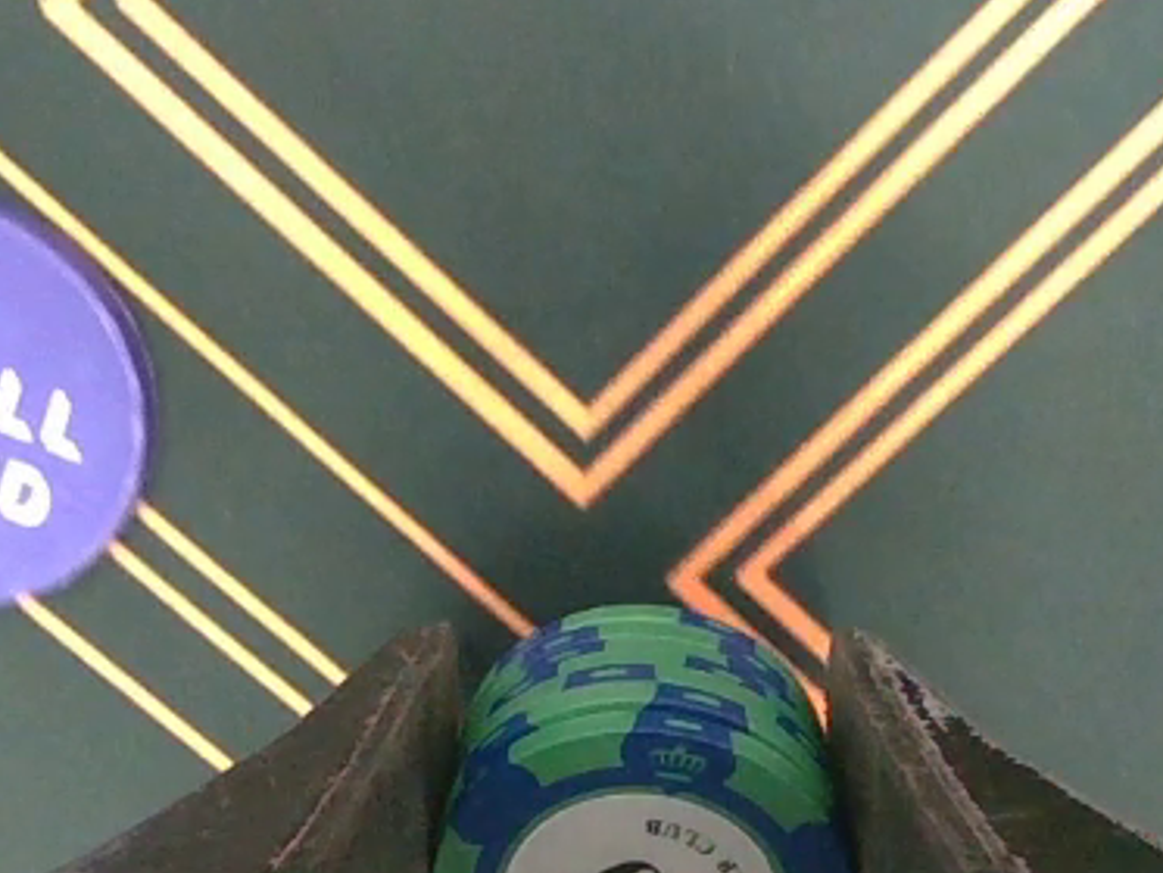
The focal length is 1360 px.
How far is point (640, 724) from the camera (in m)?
0.12
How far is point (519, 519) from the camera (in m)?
0.16
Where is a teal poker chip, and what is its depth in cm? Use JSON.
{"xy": [646, 858], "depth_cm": 12.3}
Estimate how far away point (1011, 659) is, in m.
0.16
